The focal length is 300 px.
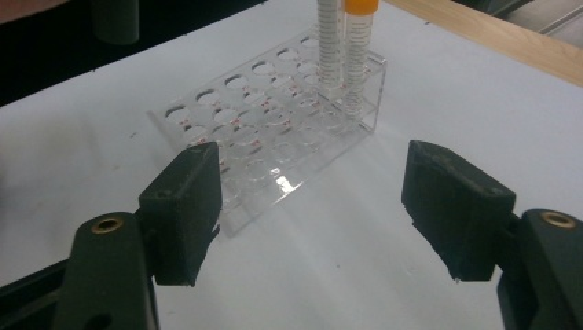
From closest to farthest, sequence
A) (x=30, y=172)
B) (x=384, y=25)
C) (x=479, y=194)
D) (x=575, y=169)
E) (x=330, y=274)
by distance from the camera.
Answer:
(x=479, y=194) → (x=330, y=274) → (x=575, y=169) → (x=30, y=172) → (x=384, y=25)

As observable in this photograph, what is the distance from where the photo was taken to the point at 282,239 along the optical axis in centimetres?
21.4

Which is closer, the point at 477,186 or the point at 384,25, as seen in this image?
the point at 477,186

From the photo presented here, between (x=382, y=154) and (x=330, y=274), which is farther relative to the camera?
(x=382, y=154)

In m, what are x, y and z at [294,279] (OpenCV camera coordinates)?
(0.002, 0.075, 0.196)

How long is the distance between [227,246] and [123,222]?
15.3 cm

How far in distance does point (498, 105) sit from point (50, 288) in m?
0.330

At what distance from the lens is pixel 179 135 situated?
0.191 metres

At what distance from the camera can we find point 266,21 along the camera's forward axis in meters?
0.409

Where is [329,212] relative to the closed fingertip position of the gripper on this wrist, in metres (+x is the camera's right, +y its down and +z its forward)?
(0.020, 0.029, 0.111)

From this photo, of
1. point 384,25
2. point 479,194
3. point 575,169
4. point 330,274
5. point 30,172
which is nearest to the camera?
point 479,194

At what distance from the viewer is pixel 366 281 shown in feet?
0.627

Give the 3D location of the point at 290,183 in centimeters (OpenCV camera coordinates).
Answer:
(0.0, 1.5, 23.9)

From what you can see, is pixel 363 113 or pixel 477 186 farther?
pixel 363 113

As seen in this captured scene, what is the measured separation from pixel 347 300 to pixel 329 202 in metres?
0.070

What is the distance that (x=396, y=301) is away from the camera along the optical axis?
18.2 centimetres

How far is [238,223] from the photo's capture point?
22.4 cm

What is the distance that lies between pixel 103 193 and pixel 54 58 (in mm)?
303

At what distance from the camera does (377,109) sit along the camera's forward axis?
0.242 meters

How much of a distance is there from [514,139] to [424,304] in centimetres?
16.5

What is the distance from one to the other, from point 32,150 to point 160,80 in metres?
0.143

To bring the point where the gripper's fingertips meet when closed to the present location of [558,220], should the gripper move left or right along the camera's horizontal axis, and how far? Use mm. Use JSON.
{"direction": "right", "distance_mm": 50}

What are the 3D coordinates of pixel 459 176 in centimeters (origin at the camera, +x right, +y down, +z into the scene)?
(4.4, 0.3, 7.7)

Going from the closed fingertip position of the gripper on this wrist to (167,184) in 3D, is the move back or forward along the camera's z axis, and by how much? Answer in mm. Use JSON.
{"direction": "back", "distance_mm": 38}

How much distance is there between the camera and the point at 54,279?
6.2 centimetres

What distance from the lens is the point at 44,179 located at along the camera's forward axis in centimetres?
26.8

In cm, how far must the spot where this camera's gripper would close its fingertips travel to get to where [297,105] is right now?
9.7
